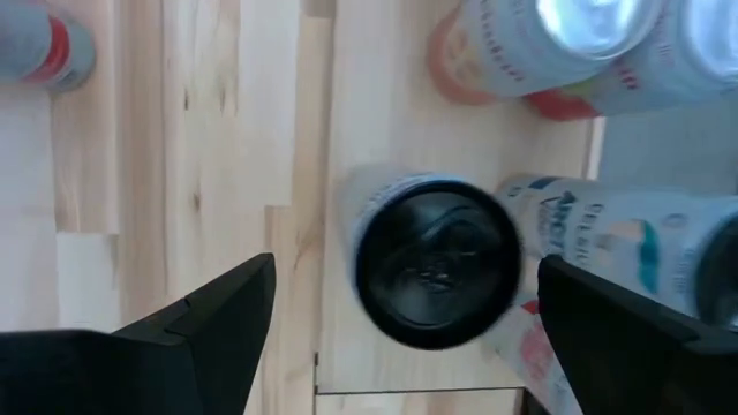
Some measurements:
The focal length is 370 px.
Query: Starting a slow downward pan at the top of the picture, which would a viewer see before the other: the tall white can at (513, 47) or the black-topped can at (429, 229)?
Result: the tall white can
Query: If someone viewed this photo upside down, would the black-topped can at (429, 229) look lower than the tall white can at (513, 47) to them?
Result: no
